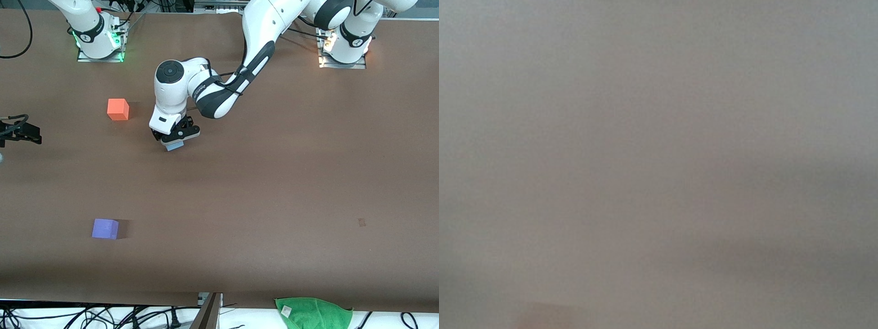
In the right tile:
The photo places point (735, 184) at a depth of 49.9 cm.
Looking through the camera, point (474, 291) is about 52.1 cm away.
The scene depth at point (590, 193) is 49.9 cm.
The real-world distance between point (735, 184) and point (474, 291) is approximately 29.8 cm.
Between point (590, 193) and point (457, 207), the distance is 13.8 cm.
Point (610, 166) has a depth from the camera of 49.3 cm.
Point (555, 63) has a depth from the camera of 47.1 cm.
